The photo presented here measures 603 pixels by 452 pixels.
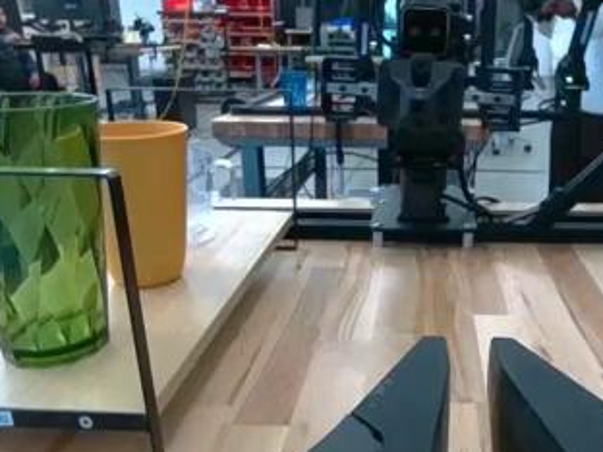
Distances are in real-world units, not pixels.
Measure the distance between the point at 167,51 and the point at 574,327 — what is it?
4593mm

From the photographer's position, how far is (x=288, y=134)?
1794 mm

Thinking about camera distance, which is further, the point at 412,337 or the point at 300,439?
the point at 412,337

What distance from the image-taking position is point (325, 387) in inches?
17.93

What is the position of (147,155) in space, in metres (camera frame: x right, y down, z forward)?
(-0.109, -0.051, 0.491)

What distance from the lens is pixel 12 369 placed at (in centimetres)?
41.8

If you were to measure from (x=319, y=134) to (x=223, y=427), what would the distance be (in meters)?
1.439

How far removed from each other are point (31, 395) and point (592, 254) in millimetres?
576

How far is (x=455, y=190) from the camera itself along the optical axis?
0.804m

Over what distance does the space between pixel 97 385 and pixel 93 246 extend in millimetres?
85

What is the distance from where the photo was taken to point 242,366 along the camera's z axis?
493 millimetres

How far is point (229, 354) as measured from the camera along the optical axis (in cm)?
51.6

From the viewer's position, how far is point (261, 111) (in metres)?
1.960

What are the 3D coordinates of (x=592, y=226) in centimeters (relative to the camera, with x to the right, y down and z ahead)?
(35.5, 0.0, 71.9)

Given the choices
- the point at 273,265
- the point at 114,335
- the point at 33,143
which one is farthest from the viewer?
the point at 273,265

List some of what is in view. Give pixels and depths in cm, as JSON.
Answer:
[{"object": "green ribbed tumbler", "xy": [26, 225], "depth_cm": 38.6}]

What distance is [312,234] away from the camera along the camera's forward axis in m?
0.785

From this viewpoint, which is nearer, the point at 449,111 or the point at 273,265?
the point at 449,111
